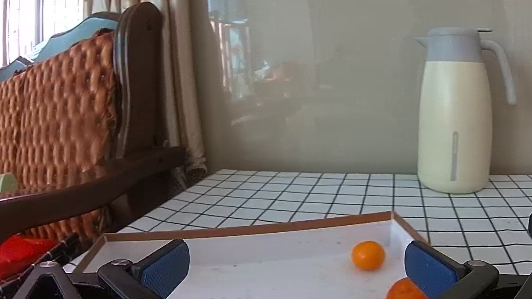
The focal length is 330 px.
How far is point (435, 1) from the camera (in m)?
0.548
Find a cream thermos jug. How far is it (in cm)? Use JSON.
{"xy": [455, 93], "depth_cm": 46.4}
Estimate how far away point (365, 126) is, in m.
0.653
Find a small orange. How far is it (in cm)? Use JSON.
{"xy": [367, 253], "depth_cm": 31.3}
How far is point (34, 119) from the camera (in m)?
0.687
